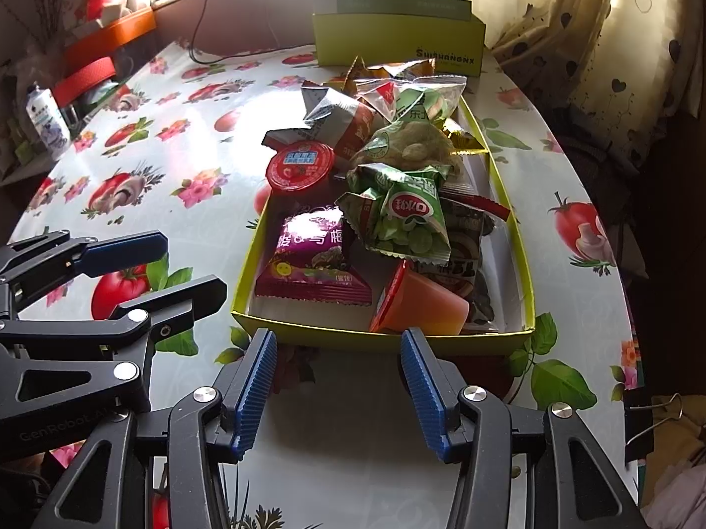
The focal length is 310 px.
**Compared to 2.5cm, is the green snack packet at pixel [393, 210] wider? Write 1 for yes and 0 for no.**
1

**Roughly how far is the green snack packet at pixel [393, 210] from the matt cardboard tray at pixel [509, 286] in the actual scene, in centimetres? Round it. Leave out the unit.**
9

**If I'm looking through this camera, how far away is the matt cardboard tray at pixel [509, 286], in centimetres? Round it. Leave out the unit.**
16

